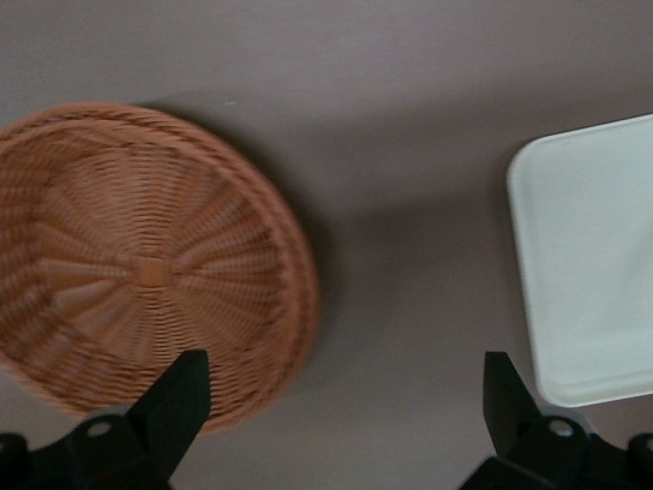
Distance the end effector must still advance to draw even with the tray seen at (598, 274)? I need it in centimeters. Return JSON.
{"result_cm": 24.2}
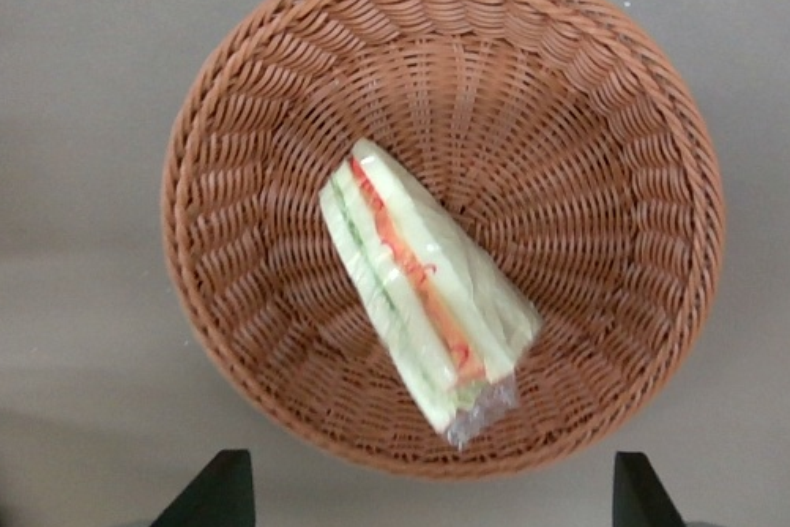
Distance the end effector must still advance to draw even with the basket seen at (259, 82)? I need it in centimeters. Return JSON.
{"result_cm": 16.3}
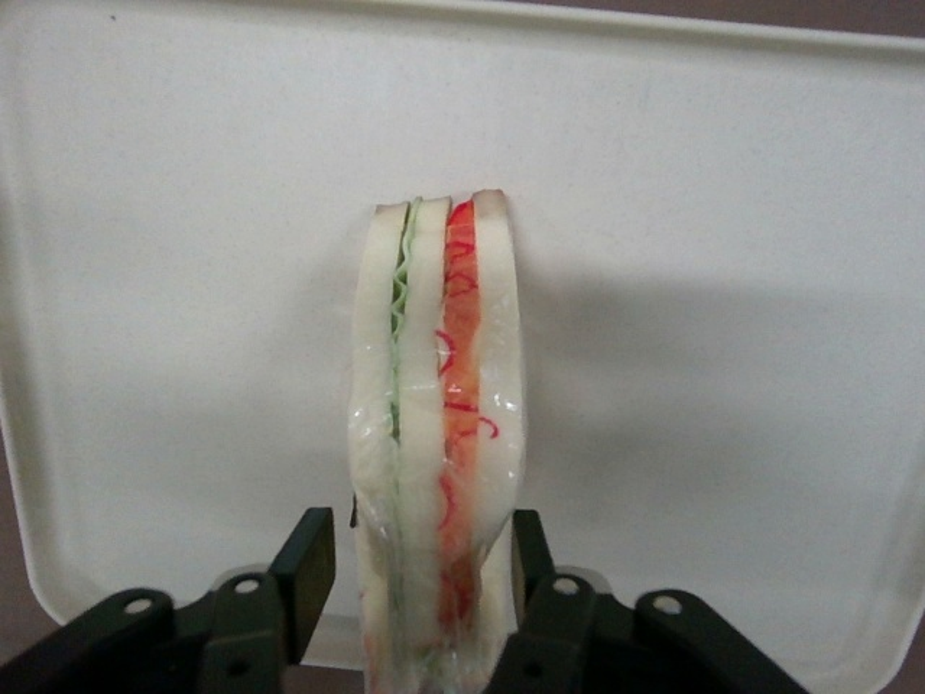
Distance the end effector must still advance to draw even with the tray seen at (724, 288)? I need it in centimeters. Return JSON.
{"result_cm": 5.2}
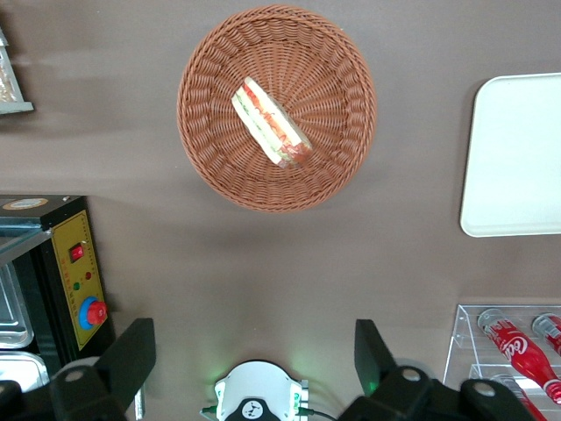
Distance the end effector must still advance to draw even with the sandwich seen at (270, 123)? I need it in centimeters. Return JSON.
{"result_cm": 32.1}
